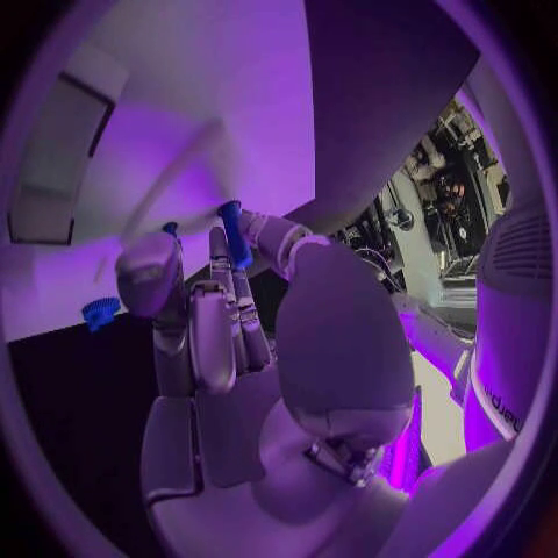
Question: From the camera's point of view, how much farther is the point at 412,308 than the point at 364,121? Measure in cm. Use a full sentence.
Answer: Along the optical axis, the point at 412,308 is offset behind the point at 364,121 by 27.1 centimetres.

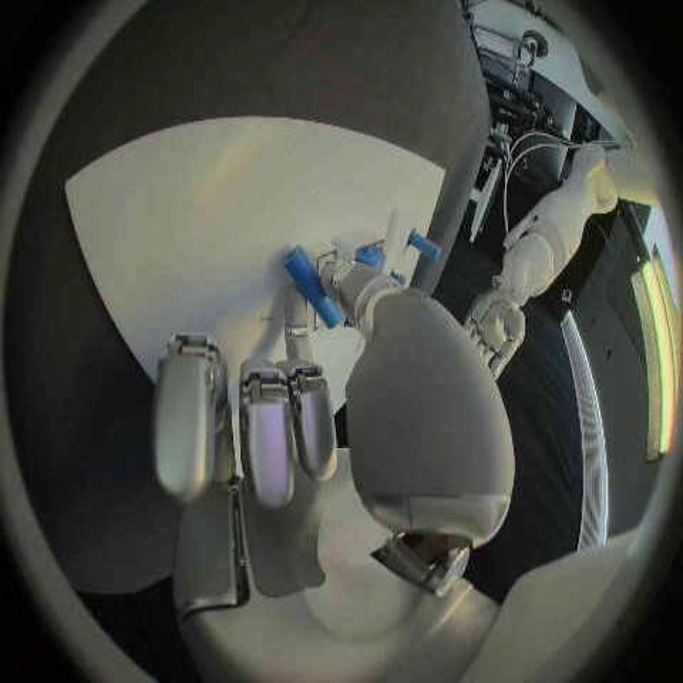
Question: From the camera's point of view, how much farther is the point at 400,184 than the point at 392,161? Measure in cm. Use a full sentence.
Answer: Along the optical axis, the point at 400,184 is offset behind the point at 392,161 by 2.5 centimetres.

